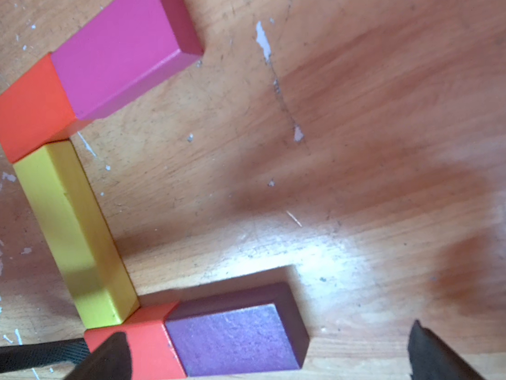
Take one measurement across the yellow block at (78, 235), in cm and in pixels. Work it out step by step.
True span ≈ 3.1 cm
Opposite edges: (49, 249), (106, 223)
Span in pixels = sqrt((106 - 49)^2 + (249 - 223)^2) = 63 px
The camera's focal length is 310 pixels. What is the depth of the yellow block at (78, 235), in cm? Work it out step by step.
Depth = focal length * true span / span in pixels = 310 * 3.1 / 63 = 15.3 cm
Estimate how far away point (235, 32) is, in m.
0.111
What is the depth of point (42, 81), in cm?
13.1
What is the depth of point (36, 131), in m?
0.140
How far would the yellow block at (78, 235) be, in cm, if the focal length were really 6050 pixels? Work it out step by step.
Depth = focal length * true span / span in pixels = 6050 * 3.1 / 63 = 297.7 cm
